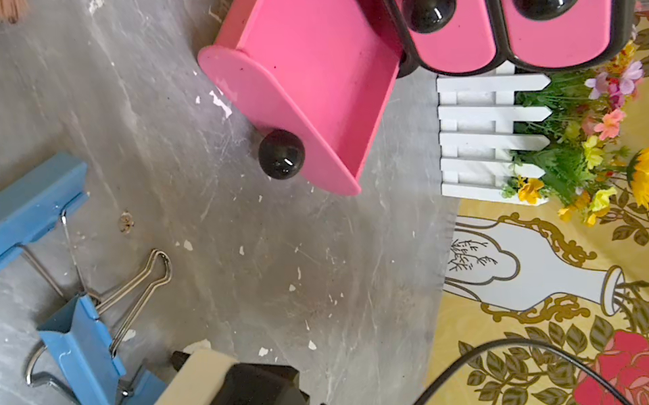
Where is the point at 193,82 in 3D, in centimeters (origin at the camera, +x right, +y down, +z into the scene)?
(-7.7, -6.6, 25.4)

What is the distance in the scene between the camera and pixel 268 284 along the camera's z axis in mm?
349

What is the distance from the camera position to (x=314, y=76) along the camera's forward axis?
0.349 metres

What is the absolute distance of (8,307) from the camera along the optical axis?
16.9 cm

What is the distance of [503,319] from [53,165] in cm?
75.6

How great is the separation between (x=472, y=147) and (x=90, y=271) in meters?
0.562

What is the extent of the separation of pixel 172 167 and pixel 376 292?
346 millimetres

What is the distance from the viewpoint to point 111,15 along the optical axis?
19.8 cm

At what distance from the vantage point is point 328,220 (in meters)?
0.423

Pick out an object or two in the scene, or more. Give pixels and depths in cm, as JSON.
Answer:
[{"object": "drawer", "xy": [314, 21], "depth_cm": 33.7}]

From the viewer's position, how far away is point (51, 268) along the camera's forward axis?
0.608 ft

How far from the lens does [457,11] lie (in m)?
0.321

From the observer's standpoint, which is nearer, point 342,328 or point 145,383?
point 145,383

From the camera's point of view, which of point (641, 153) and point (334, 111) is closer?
point (334, 111)

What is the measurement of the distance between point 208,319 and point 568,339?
63.5 centimetres

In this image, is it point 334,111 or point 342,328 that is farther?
point 342,328

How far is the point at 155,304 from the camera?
248 millimetres

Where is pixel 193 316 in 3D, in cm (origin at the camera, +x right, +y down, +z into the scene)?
(-8.3, 6.8, 27.8)
